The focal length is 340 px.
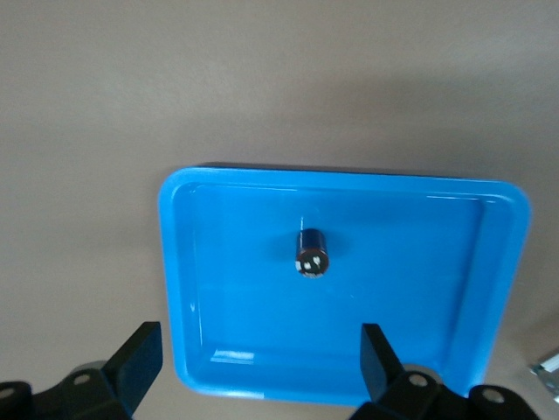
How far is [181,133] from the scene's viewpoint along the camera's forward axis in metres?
0.316

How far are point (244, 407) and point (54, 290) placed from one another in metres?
0.266

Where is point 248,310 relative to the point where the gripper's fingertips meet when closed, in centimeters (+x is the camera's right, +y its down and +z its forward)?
(-2.7, 4.4, 21.0)

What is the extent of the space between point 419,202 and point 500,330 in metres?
0.181

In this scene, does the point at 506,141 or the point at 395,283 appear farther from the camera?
the point at 395,283

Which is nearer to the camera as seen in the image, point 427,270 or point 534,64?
point 534,64

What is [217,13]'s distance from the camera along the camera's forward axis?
0.926 ft

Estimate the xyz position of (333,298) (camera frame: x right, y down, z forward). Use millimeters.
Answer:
(55, 91, 364)

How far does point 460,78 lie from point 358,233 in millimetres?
164

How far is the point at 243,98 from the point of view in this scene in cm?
30.4

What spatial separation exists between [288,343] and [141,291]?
176 mm

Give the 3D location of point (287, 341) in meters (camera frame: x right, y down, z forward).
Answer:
(0.006, 0.146, 0.385)

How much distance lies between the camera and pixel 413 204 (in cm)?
32.6

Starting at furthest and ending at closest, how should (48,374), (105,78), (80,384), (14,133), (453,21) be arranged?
(48,374)
(14,133)
(105,78)
(453,21)
(80,384)

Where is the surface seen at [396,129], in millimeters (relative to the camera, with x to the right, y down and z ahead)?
(103, -76, 306)

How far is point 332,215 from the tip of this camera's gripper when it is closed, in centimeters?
19.0

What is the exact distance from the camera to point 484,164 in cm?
31.1

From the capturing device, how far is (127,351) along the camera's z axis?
0.123m

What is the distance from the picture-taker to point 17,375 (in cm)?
42.6

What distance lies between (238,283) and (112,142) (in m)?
0.190

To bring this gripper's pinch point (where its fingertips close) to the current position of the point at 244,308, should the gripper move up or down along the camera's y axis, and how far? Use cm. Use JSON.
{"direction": "down", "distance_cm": 4.2}

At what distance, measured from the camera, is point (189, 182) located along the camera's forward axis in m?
0.303

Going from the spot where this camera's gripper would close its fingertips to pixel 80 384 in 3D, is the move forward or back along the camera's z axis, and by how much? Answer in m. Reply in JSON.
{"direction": "back", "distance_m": 0.063}

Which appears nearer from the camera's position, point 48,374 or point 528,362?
point 528,362

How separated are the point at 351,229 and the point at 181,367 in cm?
23.8

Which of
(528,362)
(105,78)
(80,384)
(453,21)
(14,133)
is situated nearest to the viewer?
(80,384)

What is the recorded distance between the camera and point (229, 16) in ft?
0.927
